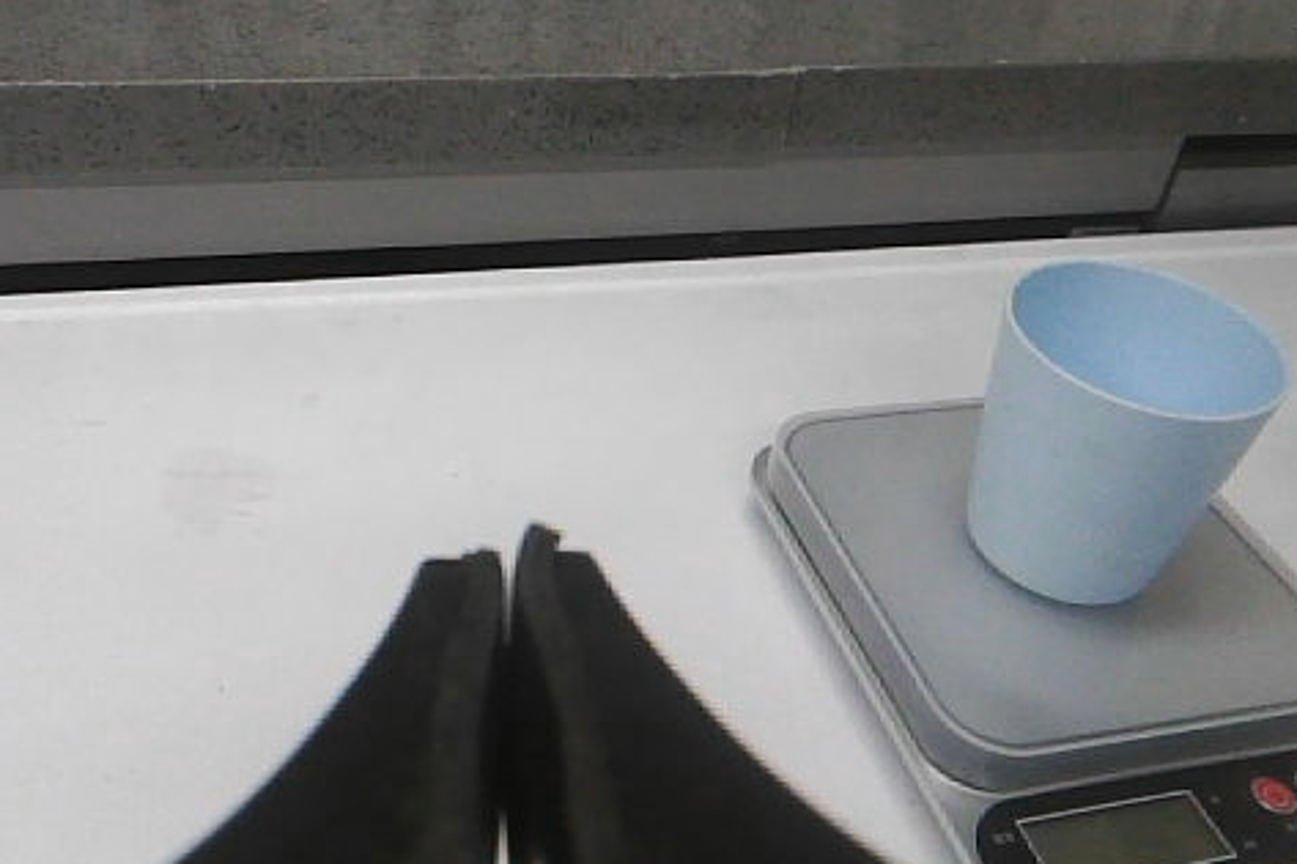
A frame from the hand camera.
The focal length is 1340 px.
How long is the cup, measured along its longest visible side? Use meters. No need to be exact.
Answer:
That's around 0.10 m.
